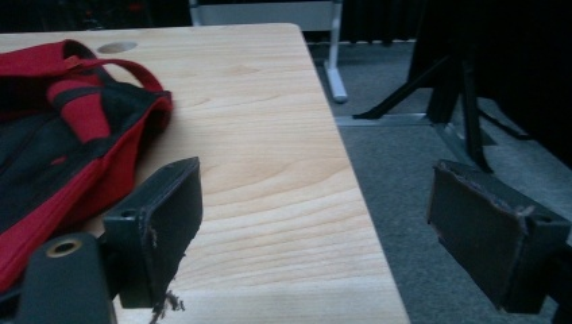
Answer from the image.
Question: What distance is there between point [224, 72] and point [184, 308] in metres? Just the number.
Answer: 0.254

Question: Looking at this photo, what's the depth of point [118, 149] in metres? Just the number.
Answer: 0.156

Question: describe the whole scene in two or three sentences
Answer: Two dark, worn gripper fingers are open over the edge of a light wood-look table. A red and black fabric item, maybe a bag, lies on the left side of the table. Beyond the edge there's a grey floor with dark stand legs and black drapes in the background.

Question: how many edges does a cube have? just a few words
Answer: Twelve edges

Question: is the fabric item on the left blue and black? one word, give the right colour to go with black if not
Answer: Red

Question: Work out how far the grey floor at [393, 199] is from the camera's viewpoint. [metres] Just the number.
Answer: 0.981

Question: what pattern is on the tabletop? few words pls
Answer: Light wood grain

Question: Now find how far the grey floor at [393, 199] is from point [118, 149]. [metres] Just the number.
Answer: 0.950

